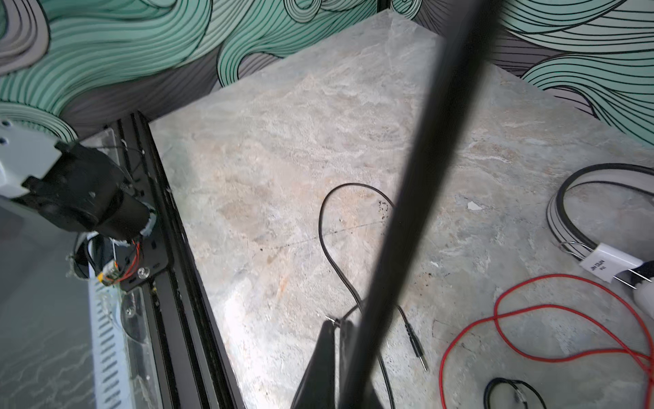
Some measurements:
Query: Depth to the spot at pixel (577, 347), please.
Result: 26.5 centimeters.
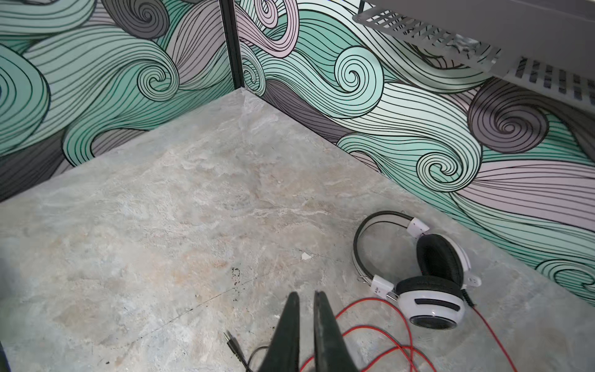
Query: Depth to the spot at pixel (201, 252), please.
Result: 41.8 centimeters.
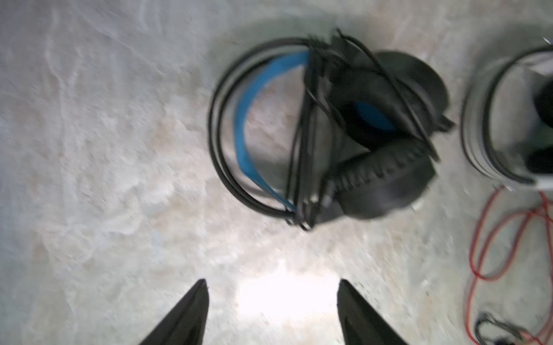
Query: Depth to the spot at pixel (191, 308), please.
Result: 7.4 centimeters.
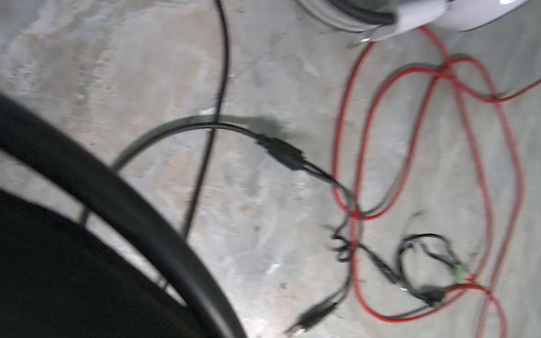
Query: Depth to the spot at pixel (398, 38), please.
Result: 33.6 centimeters.
